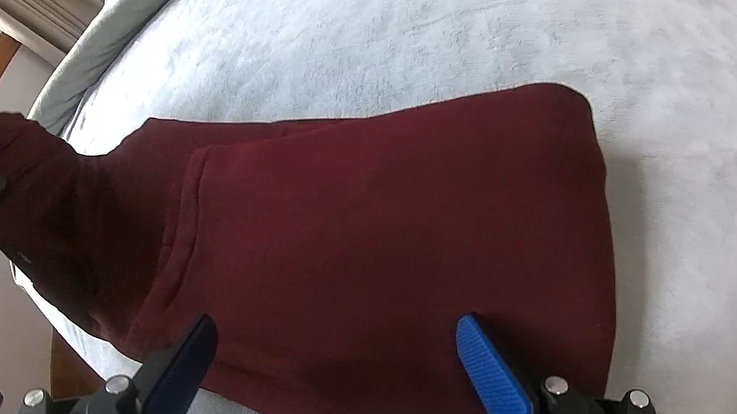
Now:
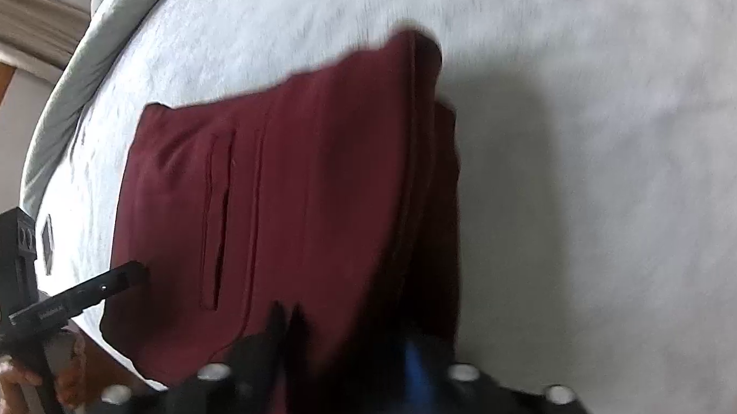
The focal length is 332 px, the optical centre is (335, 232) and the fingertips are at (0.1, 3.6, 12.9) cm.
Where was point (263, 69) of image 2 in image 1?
[329, 57]
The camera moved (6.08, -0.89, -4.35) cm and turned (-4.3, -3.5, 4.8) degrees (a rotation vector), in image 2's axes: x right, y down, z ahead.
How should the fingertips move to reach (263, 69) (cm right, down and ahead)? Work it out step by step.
Match in image 1: (329, 57)
Lens distortion: too large to triangulate
Depth ≈ 26.8 cm
Right of the camera ≈ -6.5 cm
Down from the camera ≈ -14.7 cm
From the fingertips = (right, down, depth) - fingertips = (-6.5, -14.7, 26.8) - (0.1, 3.6, 12.9) = (-6.6, -18.3, 13.9) cm
If I closed now, would that point be between the fingertips? no
